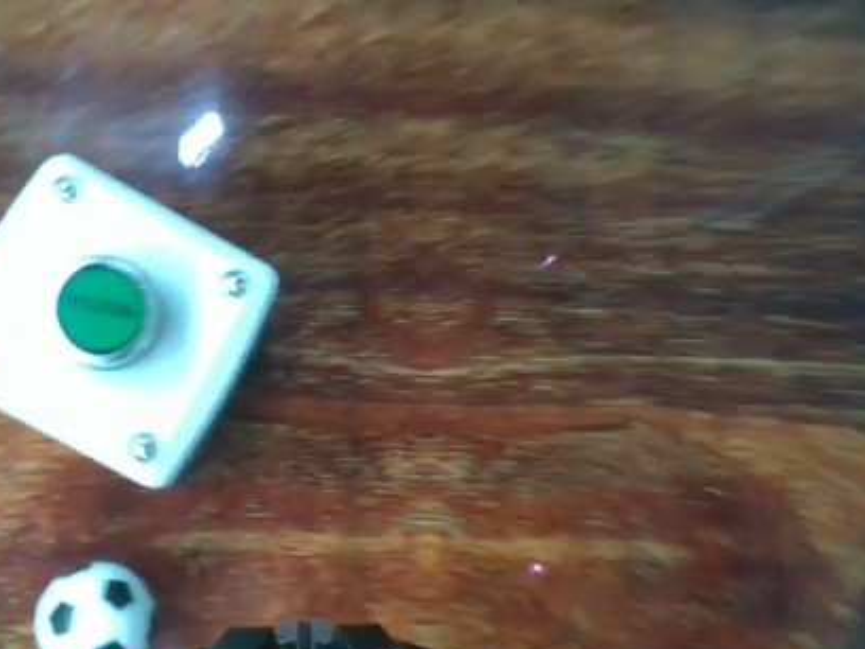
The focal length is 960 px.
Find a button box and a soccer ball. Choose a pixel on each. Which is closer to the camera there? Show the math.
Button box: at (102, 319), depth ≈ 24.8 cm
Soccer ball: at (94, 620), depth ≈ 28.9 cm
Depths: 24.8 < 28.9
Answer: button box
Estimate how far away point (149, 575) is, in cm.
32.6
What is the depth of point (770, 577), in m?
0.347
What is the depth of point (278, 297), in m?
0.340
